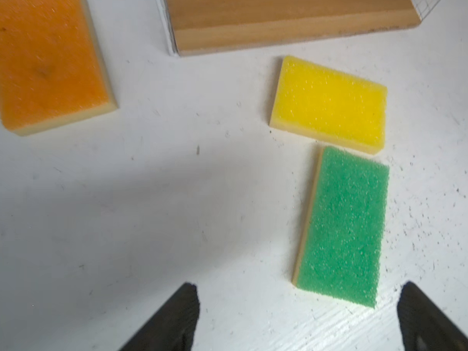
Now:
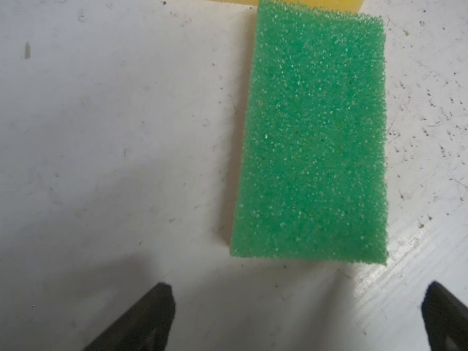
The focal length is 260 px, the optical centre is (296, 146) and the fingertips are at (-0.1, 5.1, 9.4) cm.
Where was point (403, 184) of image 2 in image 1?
[388, 263]
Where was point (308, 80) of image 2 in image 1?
[346, 197]
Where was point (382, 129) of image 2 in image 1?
[381, 231]
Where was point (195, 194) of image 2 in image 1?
[275, 248]
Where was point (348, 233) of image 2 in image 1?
[357, 287]
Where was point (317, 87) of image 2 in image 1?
[350, 202]
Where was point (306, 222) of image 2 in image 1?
[336, 277]
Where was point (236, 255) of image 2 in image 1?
[299, 288]
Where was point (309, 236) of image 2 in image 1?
[337, 285]
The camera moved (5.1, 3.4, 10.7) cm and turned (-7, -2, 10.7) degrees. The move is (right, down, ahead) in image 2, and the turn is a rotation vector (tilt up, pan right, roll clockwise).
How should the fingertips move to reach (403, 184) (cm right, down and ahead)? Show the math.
In image 1: (388, 263)
Lens distortion: small, but non-square pixels can throw off triangulation
Depth ≈ 14.3 cm
Right of the camera = (x - centre x) * depth / focal length = (403 - 296) * 14.3 / 260 = 5.9 cm
Down from the camera = (y - centre y) * depth / focal length = (184 - 146) * 14.3 / 260 = 2.1 cm
From the fingertips = (right, down, depth) - fingertips = (5.9, 2.1, 14.3) - (-0.1, 5.1, 9.4) = (6.0, -3.0, 4.9) cm
Would closing now pinch that exact spot? no
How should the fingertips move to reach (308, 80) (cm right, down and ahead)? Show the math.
In image 1: (346, 197)
Lens distortion: small, but non-square pixels can throw off triangulation
Depth ≈ 12.5 cm
Right of the camera ≈ 0.6 cm
Down from the camera ≈ -3.0 cm
From the fingertips = (right, down, depth) - fingertips = (0.6, -3.0, 12.5) - (-0.1, 5.1, 9.4) = (0.7, -8.1, 3.1) cm
Would closing now pinch that exact spot? no
